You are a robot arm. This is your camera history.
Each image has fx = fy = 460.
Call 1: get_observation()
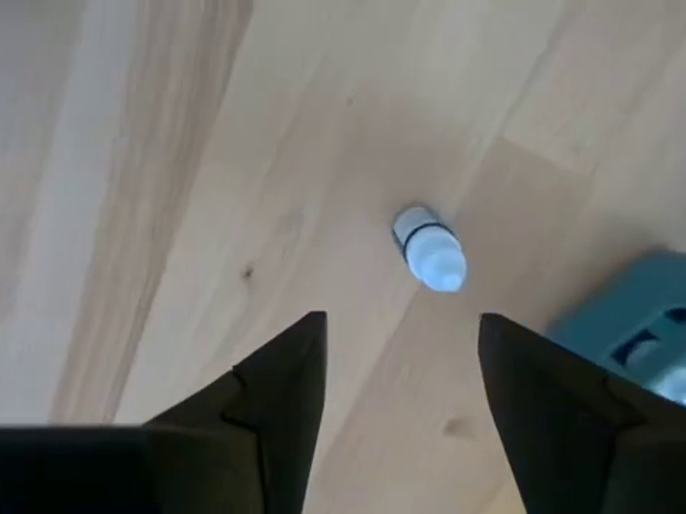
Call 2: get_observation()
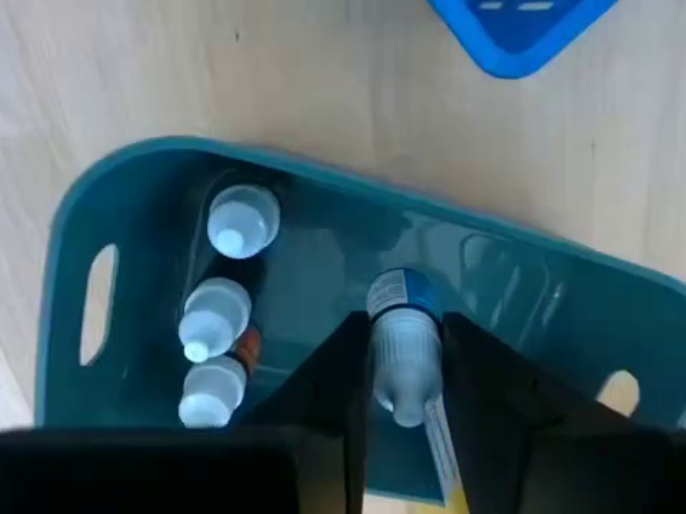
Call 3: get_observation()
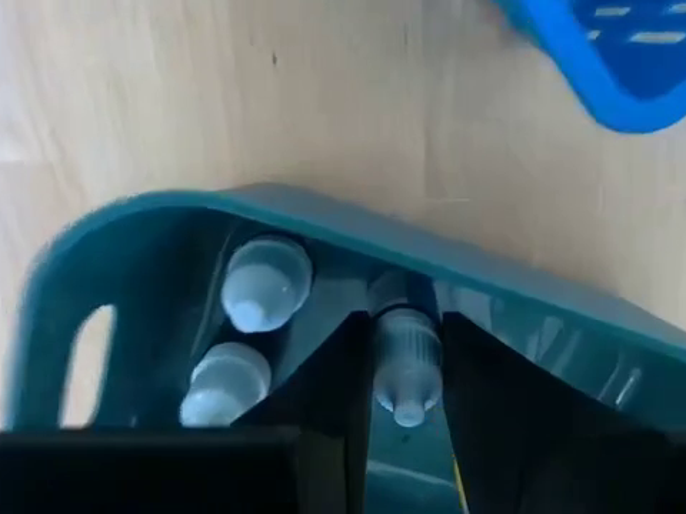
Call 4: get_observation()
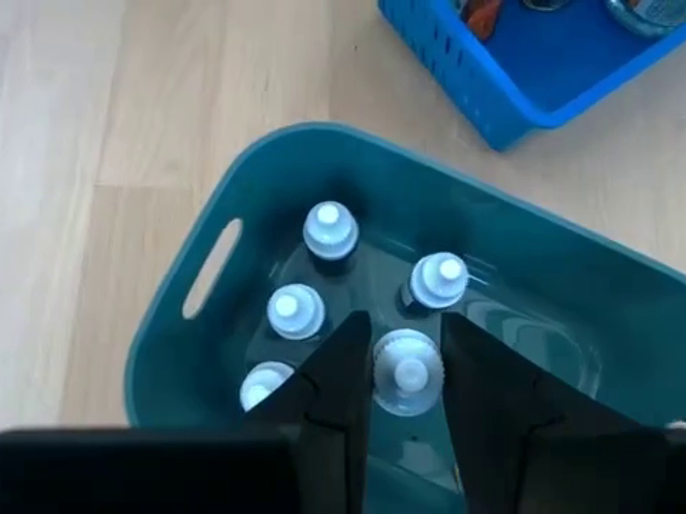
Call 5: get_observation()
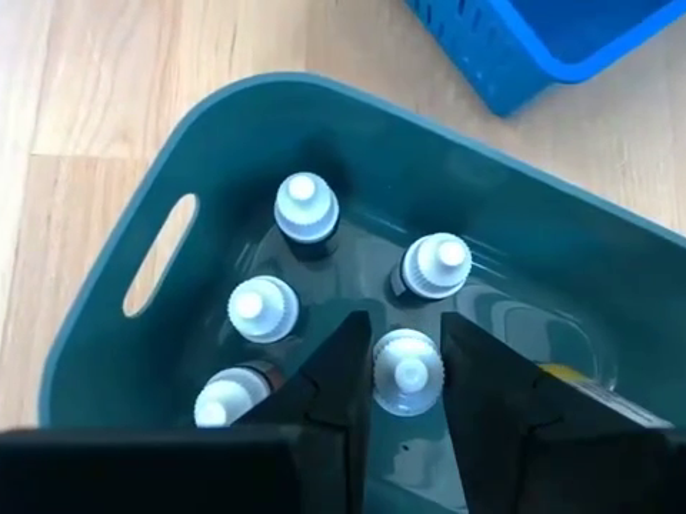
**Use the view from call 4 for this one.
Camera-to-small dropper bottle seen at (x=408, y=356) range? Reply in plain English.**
Somewhere near 8.8 cm.

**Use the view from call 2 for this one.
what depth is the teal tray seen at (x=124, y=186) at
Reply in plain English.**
Looks like 10.3 cm.

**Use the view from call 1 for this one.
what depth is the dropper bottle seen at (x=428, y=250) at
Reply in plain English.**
I'd say 14.2 cm.

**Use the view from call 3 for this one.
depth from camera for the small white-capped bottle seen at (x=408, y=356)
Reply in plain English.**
Roughly 9.0 cm from the viewpoint.

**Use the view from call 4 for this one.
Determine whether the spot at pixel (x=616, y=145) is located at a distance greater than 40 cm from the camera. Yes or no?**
No.

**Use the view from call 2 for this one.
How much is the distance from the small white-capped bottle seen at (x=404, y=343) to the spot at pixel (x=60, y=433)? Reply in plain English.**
I get 6.6 cm.

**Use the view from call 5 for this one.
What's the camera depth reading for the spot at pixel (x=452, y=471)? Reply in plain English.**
Around 14.7 cm.

